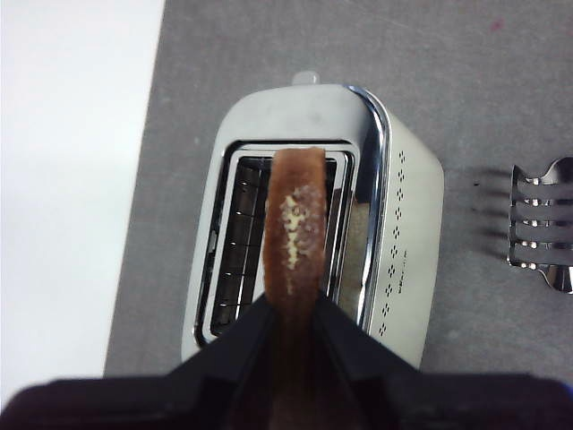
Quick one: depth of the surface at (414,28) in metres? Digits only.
0.454
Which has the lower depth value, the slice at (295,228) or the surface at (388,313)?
slice at (295,228)
